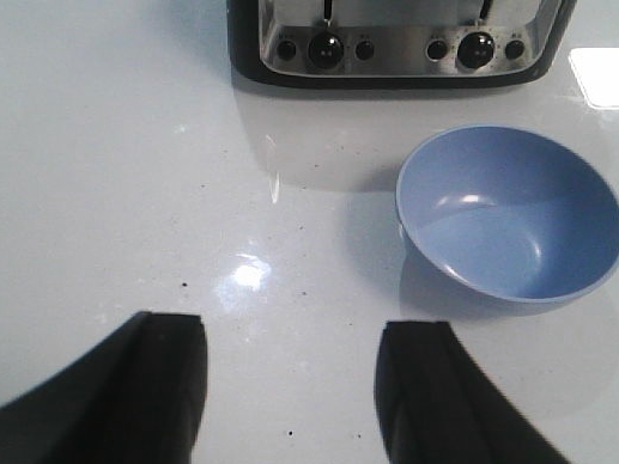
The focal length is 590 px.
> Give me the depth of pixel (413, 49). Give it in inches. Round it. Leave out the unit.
18
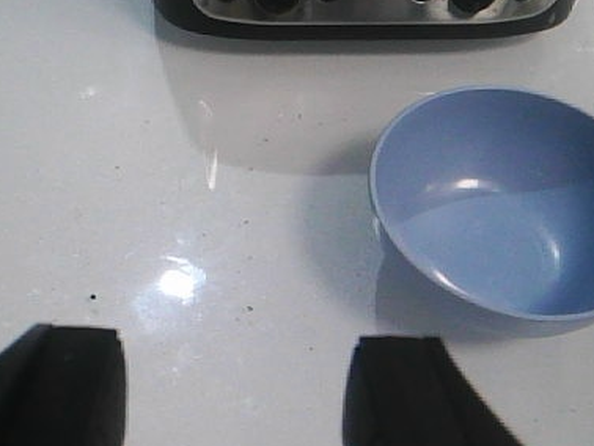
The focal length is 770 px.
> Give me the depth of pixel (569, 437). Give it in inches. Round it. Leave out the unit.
14
